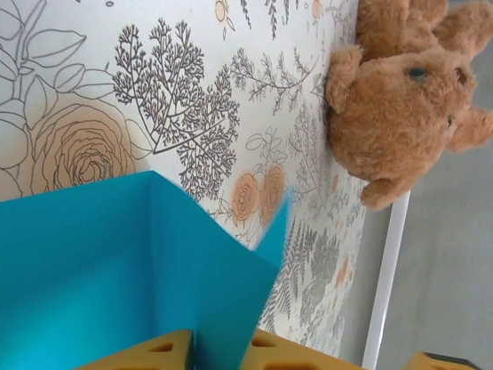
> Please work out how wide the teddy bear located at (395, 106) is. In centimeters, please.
~9.7 centimetres.
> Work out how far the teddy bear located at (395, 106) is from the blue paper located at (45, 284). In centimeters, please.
~26.8 centimetres.
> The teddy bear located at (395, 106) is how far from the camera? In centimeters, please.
~25.9 centimetres.
